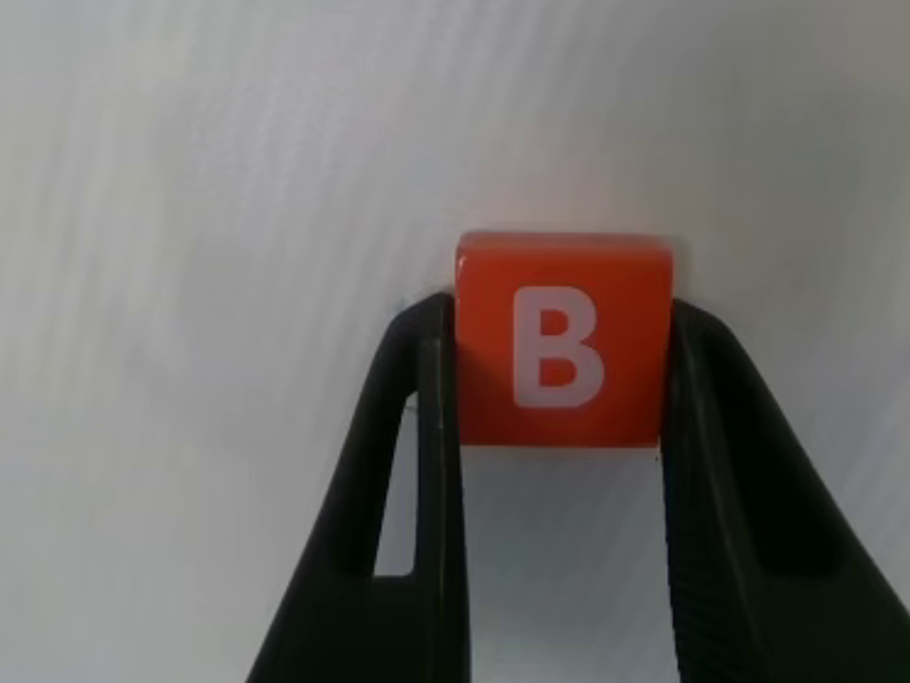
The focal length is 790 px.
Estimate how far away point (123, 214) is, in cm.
12.1
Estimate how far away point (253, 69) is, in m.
0.11
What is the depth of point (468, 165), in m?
0.12
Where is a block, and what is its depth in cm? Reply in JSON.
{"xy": [561, 294], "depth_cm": 11.0}
